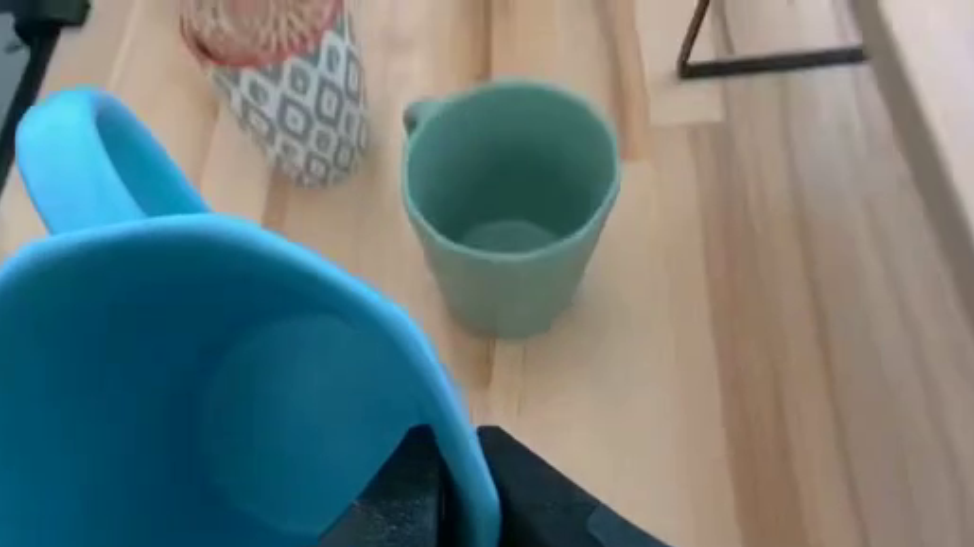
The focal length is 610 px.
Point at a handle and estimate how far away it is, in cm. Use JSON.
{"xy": [103, 178], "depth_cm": 10.4}
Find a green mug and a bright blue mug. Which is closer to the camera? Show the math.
Green mug: pixel (511, 173), depth ≈ 30.6 cm
Bright blue mug: pixel (157, 400), depth ≈ 13.5 cm
Depths: 13.5 < 30.6
Closer: bright blue mug
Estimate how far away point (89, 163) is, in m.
0.104
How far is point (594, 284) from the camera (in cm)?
32.8
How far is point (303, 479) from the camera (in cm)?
14.8
